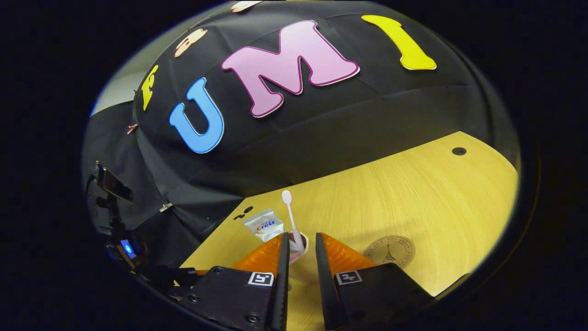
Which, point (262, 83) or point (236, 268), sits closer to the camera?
point (236, 268)

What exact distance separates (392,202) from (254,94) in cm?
51.0

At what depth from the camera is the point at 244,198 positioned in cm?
74.7

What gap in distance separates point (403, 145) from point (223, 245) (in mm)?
725

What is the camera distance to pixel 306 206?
431 millimetres

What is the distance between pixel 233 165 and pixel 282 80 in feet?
1.428

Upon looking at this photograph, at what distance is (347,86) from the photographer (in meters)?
0.339

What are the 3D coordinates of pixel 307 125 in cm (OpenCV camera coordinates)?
(3.9, -15.7, 44.3)

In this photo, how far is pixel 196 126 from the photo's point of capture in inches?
19.41

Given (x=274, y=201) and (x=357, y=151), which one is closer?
(x=357, y=151)

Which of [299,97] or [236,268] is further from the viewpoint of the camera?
[299,97]

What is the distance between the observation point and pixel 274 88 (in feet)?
1.248

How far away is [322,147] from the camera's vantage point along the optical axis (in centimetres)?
48.3

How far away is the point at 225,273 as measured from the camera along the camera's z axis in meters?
0.061

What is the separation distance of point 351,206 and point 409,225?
0.530ft

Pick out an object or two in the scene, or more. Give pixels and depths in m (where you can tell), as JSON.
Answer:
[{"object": "coaster", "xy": [389, 251], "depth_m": 0.169}, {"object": "toothbrush", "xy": [291, 219]}]

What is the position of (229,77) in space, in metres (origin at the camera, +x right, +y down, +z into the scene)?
(-0.217, -0.349, 0.362)

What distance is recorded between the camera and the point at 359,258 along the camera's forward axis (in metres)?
0.083
